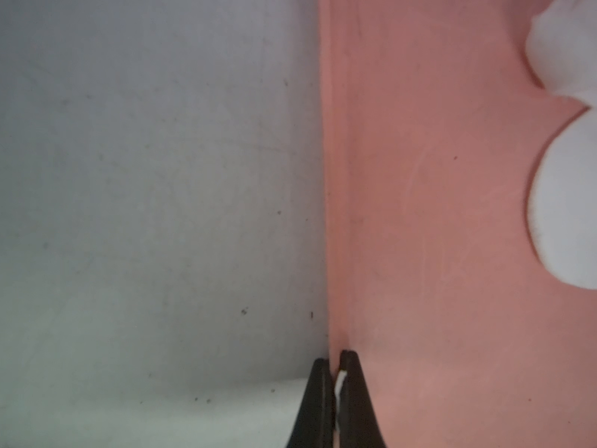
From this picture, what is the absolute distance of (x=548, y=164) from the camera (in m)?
0.083

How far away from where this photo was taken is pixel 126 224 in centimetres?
8.0

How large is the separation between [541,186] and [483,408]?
0.311ft

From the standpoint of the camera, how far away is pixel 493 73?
0.245ft

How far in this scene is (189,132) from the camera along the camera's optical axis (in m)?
0.075

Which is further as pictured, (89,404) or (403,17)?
(89,404)

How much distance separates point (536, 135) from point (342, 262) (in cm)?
7.9

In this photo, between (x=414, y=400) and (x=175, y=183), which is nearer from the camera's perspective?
(x=175, y=183)

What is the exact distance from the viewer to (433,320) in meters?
0.094

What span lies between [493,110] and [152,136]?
0.348 ft

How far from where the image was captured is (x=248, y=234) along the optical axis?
84 mm

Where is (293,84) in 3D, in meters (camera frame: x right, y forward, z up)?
(-0.001, 0.074, 0.038)

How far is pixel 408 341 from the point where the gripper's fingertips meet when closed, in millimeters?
36

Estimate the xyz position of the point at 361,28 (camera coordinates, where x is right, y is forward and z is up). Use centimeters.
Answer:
(1.8, 7.1, 5.3)

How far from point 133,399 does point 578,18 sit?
0.189 metres

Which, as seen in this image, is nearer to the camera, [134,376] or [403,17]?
[403,17]

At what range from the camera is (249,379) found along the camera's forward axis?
0.315 ft

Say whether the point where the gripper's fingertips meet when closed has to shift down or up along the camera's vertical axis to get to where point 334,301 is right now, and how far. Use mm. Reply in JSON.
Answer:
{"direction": "up", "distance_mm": 24}

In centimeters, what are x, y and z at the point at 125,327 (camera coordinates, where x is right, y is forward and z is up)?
(-5.6, 8.7, -3.2)

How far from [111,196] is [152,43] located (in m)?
0.041

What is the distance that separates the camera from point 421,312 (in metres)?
0.093

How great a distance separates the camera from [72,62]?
0.229 feet

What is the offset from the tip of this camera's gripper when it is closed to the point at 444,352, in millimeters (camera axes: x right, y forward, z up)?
(52, 3, 1)

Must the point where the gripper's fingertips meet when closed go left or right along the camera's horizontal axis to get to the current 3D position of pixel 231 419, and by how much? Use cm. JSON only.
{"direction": "left", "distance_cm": 3.4}

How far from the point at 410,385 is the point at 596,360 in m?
0.095
